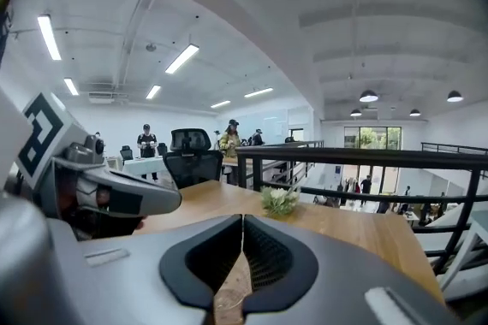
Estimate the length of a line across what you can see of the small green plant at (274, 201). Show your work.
Real size ~ 16.1 cm
Opposite edges: (262, 201), (297, 201)
Size in pixels = 297 - 262 = 35 px
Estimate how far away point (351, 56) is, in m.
2.750
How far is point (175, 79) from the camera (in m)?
4.299
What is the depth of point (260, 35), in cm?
109.0
